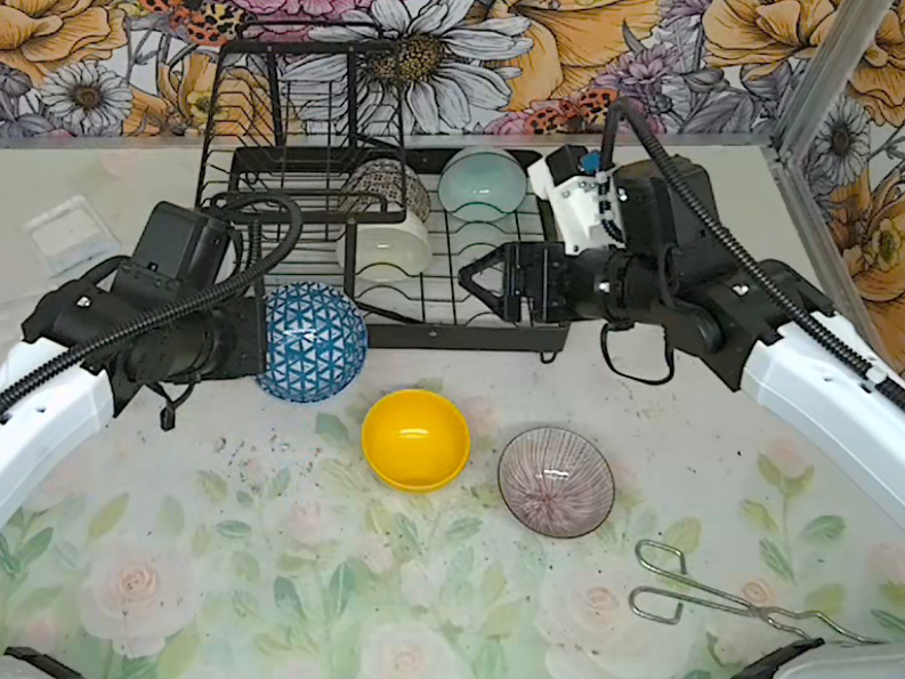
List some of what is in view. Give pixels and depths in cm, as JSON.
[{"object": "black white patterned bowl", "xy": [400, 191], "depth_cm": 85.5}, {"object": "pink striped glass bowl", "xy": [554, 481], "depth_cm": 90.7}, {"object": "yellow bowl", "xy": [417, 441], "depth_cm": 92.1}, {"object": "metal tongs", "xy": [669, 606], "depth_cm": 83.9}]
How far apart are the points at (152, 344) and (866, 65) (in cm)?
100.5
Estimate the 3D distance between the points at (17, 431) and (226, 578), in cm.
44.1
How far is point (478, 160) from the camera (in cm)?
110.0
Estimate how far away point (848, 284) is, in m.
1.146
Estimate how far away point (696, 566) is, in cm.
86.2
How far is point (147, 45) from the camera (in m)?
1.154
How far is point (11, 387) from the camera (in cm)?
49.9
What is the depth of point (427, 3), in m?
1.105
